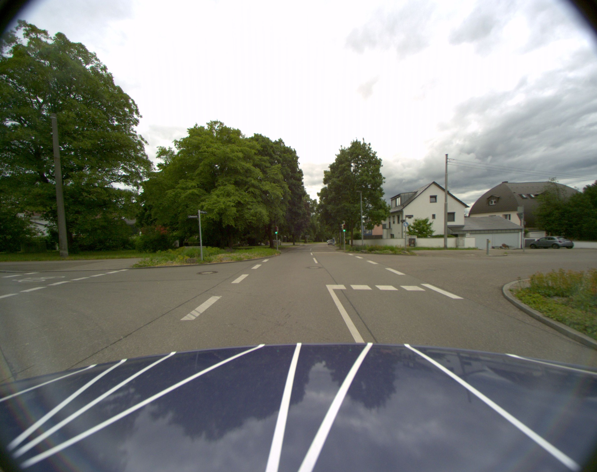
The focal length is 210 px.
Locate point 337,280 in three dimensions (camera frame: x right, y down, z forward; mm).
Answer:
(1420, 1577, 7892)

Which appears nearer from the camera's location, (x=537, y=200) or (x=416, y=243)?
(x=416, y=243)

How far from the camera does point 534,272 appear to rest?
380 inches

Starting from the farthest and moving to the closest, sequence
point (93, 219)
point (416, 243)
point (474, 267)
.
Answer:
point (416, 243), point (93, 219), point (474, 267)

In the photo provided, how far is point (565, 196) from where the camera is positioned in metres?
29.2

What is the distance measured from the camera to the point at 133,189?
16831mm

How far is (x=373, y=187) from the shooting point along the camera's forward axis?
80.2 ft

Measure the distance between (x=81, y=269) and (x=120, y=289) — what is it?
19.9 feet

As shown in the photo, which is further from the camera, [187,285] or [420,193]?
[420,193]

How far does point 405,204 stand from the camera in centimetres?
3122

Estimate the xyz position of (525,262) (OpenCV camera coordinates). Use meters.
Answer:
(13.52, 1.43, 12.54)

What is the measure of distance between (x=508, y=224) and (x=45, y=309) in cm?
4169

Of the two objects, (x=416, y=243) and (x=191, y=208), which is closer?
(x=191, y=208)

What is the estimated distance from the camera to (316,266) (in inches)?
459

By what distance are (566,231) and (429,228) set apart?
21.7m

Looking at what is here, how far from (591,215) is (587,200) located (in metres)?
2.04

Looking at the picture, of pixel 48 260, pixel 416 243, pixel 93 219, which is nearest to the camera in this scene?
pixel 48 260

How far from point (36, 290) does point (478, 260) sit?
20866 mm

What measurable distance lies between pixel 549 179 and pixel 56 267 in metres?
53.5

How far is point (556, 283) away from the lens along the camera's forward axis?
182 inches

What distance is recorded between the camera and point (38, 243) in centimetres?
1901

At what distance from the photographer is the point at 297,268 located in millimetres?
10767

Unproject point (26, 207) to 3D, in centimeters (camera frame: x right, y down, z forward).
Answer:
(-1682, -192, 1291)
